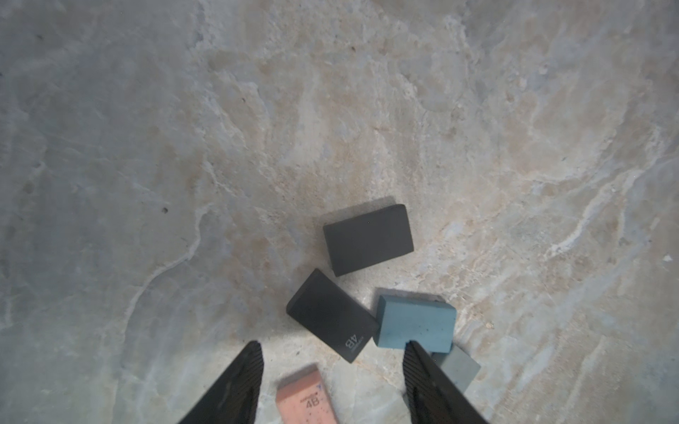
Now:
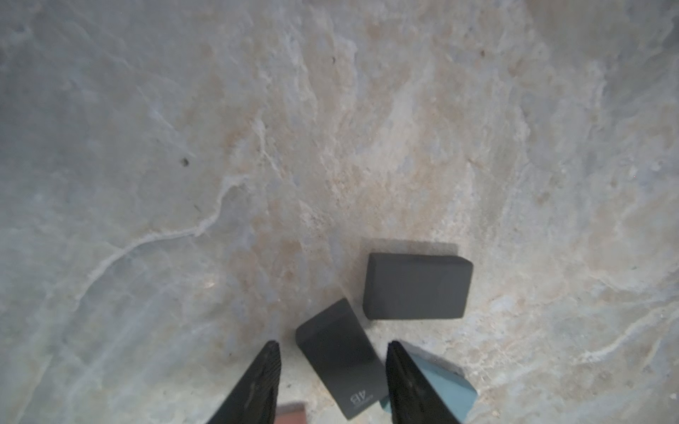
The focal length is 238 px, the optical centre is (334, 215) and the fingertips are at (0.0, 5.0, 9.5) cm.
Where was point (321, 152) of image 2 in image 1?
[258, 167]
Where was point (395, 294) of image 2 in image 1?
[349, 250]
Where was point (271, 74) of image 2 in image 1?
[204, 127]
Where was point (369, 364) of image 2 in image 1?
[351, 311]
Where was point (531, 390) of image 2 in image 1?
[515, 295]
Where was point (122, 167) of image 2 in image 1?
[125, 229]
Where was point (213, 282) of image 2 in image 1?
[212, 289]
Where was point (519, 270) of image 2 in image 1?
[456, 197]
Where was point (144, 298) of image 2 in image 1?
[167, 317]
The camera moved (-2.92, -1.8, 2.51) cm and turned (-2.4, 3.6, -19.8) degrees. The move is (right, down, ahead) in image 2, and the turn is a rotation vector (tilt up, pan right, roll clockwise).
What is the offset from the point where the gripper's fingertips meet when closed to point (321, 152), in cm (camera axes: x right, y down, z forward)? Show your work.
Match in image 1: (258, 167)
Lens distortion: small
Without the rotation = (258, 167) rotated by (2.4, -3.6, 19.8) degrees = (264, 129)
Shift in x = 264 - 321 = -57 px
Pixels from centre = 264 - 334 = -70 px
Depth = (focal length · move right - pixels from centre · move ahead) / shift = (238 · (-2.92) - (-70) · 2.51) / (-57) = (-694.96 - (-175.7)) / (-57) = -519.26 / (-57) = 9.1 cm
Right of the camera ≈ -0.5 cm
Down from the camera ≈ -2.2 cm
Offset = (right, down, depth) - fingertips = (-0.5, -2.2, 9.1) - (0.0, 5.0, 9.5) = (-0.5, -7.2, -0.4) cm
Between the fingers? no
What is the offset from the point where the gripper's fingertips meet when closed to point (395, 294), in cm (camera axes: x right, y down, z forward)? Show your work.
Match in image 1: (349, 250)
Lens distortion: small
Without the rotation = (349, 250) rotated by (2.4, -3.6, 19.8) degrees = (323, 240)
Shift in x = 323 - 395 = -72 px
Pixels from centre = 323 - 334 = -11 px
Depth = (focal length · move right - pixels from centre · move ahead) / shift = (238 · (-2.92) - (-11) · 2.51) / (-72) = (-694.96 - (-27.61)) / (-72) = -667.35 / (-72) = 9.3 cm
Right of the camera ≈ 2.3 cm
Down from the camera ≈ 2.9 cm
Offset = (right, down, depth) - fingertips = (2.3, 2.9, 9.3) - (0.0, 5.0, 9.5) = (2.3, -2.1, -0.2) cm
Between the fingers? no
